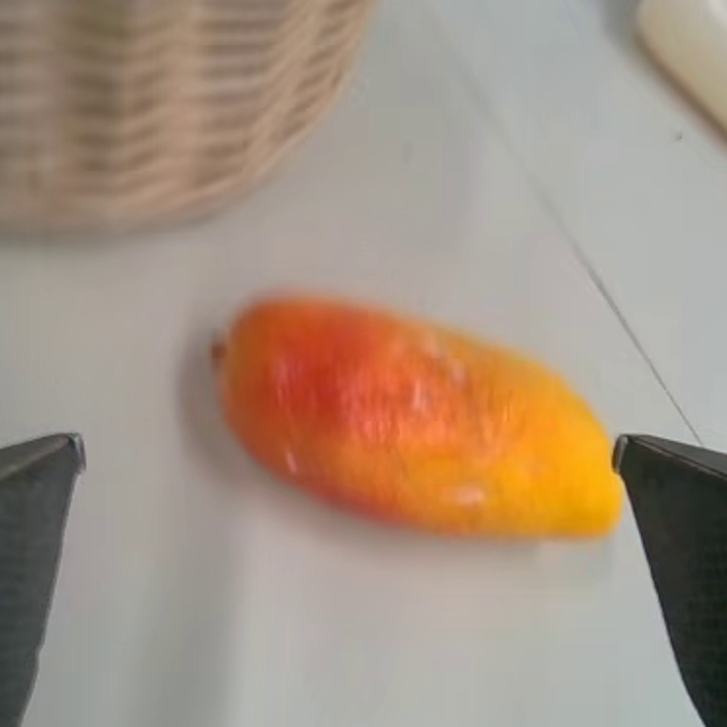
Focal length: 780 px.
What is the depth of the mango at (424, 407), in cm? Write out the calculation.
Real size ≈ 5.1 cm
Edges: (391, 523), (446, 330)
Size in pixels = √((446 - 391)² + (523 - 330)²) = 201 px
Depth = focal length · real size / size in pixels = 780 · 5.1 / 201 = 19.8 cm
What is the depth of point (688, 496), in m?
0.085
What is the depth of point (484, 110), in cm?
34.3
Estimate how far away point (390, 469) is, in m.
0.180
